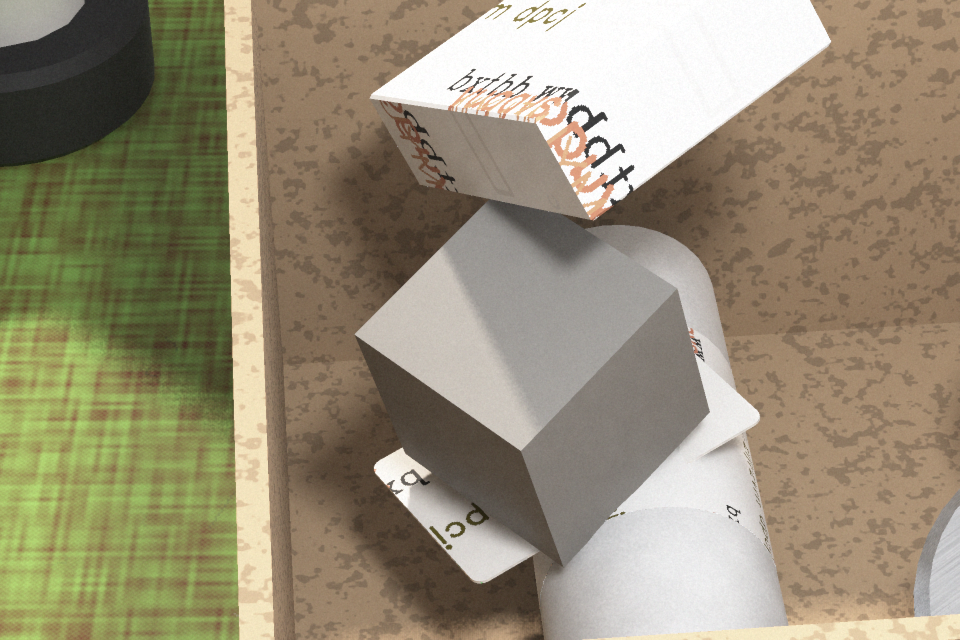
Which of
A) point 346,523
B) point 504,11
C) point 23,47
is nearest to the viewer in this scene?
point 504,11

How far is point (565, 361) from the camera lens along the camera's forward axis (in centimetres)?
70.8

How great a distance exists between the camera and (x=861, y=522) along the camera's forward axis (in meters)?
0.826

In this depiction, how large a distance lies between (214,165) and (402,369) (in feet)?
0.867

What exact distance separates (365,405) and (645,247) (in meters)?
0.098

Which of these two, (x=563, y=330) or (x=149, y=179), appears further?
(x=149, y=179)

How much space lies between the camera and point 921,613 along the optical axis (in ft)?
2.343

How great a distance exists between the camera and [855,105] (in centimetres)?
84.1

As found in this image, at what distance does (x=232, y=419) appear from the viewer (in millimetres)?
869

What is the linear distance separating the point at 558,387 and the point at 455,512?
0.226ft

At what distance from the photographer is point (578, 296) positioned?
0.717m

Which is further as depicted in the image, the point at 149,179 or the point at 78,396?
the point at 149,179

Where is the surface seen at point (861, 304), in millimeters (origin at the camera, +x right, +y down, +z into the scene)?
(111, -5, 886)

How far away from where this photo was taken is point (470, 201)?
2.793ft

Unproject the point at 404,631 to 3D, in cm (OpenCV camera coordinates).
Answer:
(-2.0, 8.2, 79.7)

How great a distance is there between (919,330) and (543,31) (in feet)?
0.681

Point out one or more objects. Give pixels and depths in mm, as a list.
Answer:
- block [536,372]: 708 mm

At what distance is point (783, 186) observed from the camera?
857 mm
